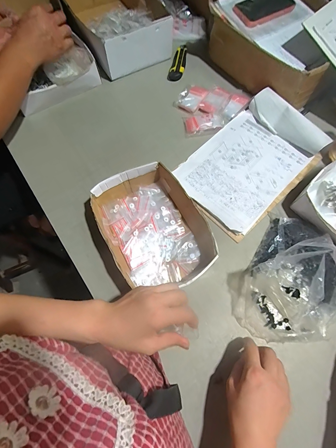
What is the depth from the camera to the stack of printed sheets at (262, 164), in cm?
56.5
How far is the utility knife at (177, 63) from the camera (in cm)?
70.7
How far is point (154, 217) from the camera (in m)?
0.452
